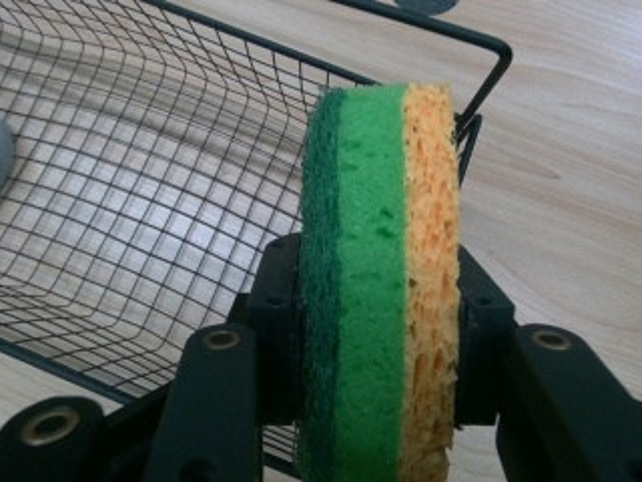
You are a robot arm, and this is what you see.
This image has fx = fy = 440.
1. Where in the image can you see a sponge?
[380, 272]
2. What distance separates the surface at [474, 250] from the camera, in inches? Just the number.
9.2
